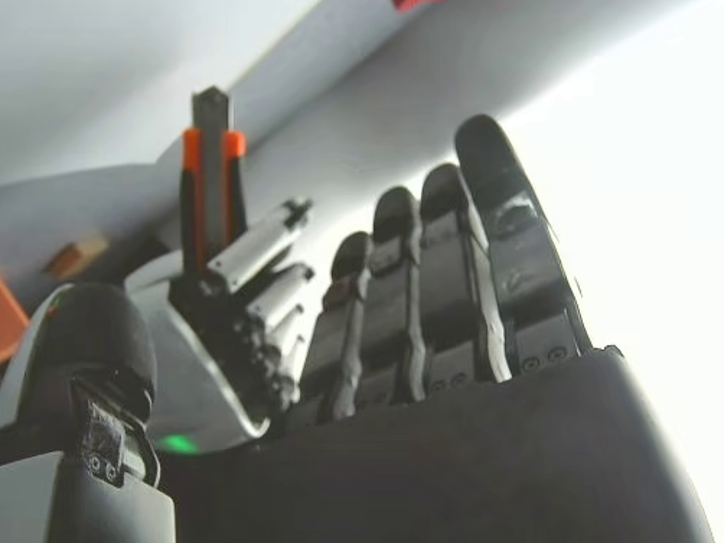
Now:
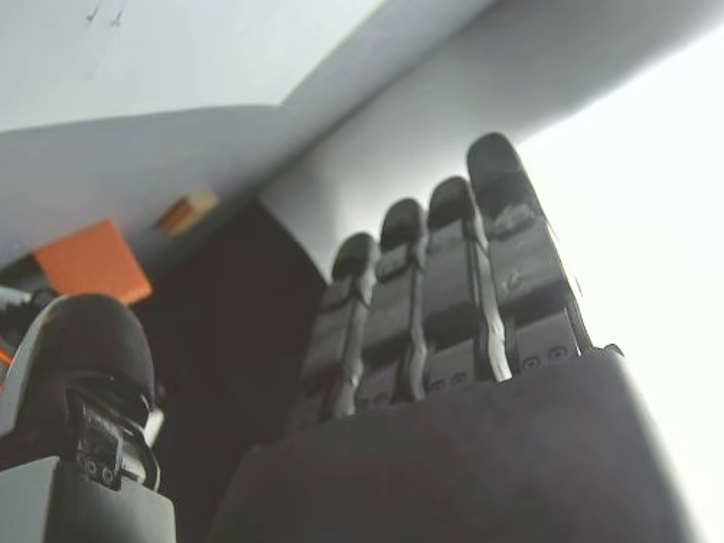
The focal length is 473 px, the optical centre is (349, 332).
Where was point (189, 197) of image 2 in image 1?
[76, 243]
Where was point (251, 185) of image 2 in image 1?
[145, 226]
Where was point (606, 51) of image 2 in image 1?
[456, 111]
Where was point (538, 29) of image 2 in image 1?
[399, 90]
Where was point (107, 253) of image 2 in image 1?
out of view
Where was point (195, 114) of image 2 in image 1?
[65, 177]
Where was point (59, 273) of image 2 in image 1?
out of view
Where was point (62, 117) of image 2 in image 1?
out of view
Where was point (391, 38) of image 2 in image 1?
[261, 100]
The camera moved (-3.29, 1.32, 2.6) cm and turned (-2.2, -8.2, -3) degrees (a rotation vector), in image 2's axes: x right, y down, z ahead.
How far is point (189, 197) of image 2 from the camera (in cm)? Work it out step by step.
Same point in image 1: (76, 243)
Lens distortion: small
Without the rotation = (76, 243) rotated by (2.2, 8.2, 3) degrees = (163, 219)
Parallax in x = 163 − 189 = -26 px
Pixels from centre = 163 − 349 = -186 px
Depth = (focal length × move right − pixels from centre × move ahead) / parallax = (473 × (-3.29) − (-186) × 2.6) / (-26) = (-1556.17 − (-483.6)) / (-26) = -1072.57 / (-26) = 41.3 cm
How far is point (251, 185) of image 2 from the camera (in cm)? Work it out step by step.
Same point in image 1: (145, 226)
Lens distortion: small
Without the rotation = (145, 226) rotated by (2.2, 8.2, 3) degrees = (226, 204)
Parallax in x = 226 − 251 = -25 px
Pixels from centre = 226 − 349 = -123 px
Depth = (focal length × move right − pixels from centre × move ahead) / parallax = (473 × (-3.29) − (-123) × 2.6) / (-25) = (-1556.17 − (-319.8)) / (-25) = -1236.37 / (-25) = 49.5 cm
